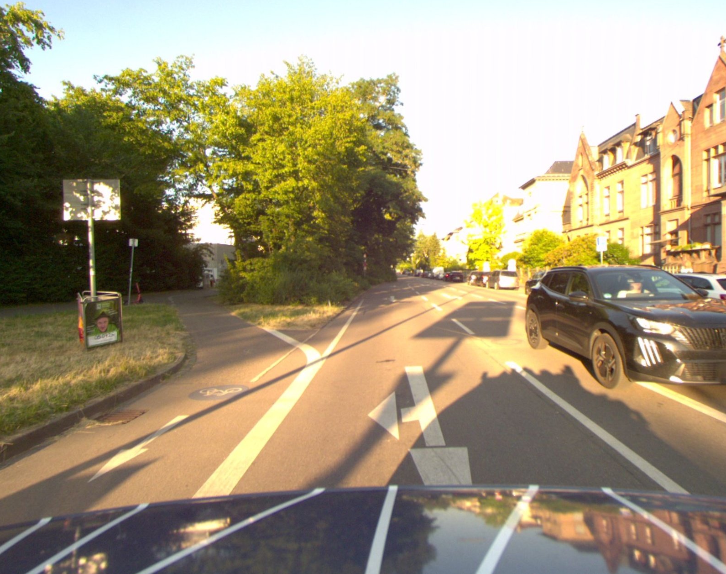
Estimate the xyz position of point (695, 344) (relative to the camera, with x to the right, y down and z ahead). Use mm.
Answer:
(3559, 616, 4160)

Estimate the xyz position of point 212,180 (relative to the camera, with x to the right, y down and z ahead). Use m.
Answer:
(-6.40, -4.63, 18.58)

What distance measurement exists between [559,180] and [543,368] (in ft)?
178

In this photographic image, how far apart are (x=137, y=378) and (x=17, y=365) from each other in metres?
2.64

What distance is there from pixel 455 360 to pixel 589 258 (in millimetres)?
28549

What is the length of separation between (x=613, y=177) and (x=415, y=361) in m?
37.3

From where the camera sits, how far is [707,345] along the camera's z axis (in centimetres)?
413

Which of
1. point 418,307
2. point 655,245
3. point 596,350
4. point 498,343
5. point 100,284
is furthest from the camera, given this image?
point 655,245

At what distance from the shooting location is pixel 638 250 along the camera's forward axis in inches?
1268

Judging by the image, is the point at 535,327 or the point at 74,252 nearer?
the point at 535,327

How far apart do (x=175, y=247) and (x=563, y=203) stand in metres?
46.6

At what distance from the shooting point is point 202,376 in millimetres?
7223

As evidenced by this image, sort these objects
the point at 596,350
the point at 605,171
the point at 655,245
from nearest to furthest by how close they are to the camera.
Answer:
1. the point at 596,350
2. the point at 655,245
3. the point at 605,171

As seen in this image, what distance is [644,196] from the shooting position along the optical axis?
31390 millimetres

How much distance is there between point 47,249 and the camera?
2032 cm

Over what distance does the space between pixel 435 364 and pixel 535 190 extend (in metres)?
54.1

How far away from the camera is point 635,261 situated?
97.5 ft

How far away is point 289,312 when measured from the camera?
15.9m

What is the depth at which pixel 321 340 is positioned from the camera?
10.5 metres

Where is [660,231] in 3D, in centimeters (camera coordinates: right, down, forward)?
(2241, -413, 2936)

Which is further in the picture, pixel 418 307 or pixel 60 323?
pixel 418 307

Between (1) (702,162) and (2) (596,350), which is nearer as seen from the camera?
(2) (596,350)

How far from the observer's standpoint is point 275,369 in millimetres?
7650
